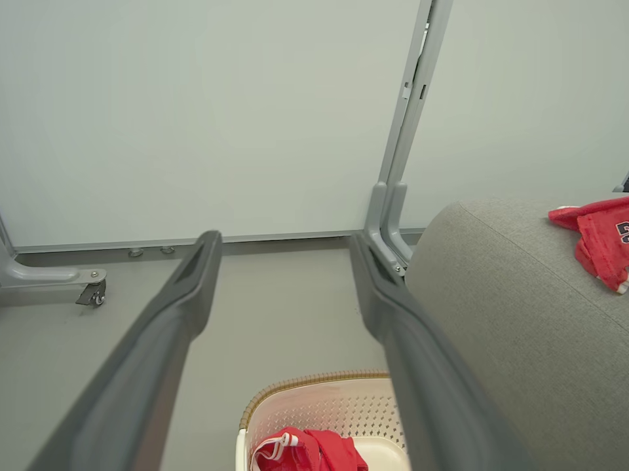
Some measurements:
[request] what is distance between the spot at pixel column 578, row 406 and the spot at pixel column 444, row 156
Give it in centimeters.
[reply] Approximately 69.1 cm.
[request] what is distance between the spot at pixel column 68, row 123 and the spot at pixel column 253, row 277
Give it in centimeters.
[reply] Approximately 55.1 cm.
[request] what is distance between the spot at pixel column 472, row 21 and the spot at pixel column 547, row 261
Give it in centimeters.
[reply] Approximately 60.8 cm.
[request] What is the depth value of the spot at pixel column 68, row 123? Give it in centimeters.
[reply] Approximately 59.3 cm.
